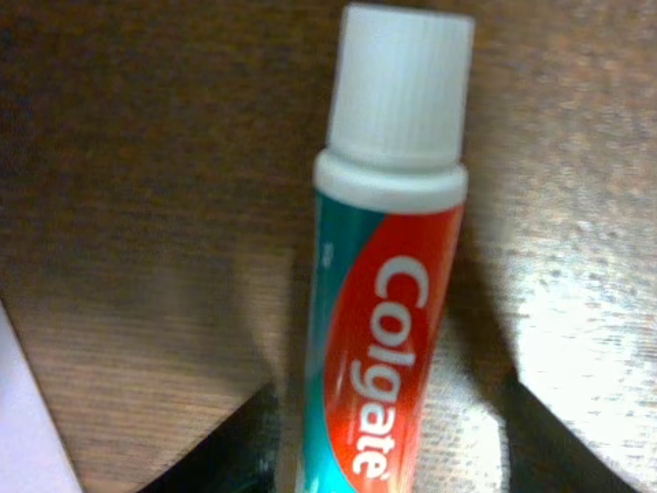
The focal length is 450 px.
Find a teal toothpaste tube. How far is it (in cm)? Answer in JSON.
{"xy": [390, 178], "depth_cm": 5.6}
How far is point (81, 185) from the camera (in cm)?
7.9
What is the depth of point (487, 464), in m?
0.105
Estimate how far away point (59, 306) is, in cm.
8.9
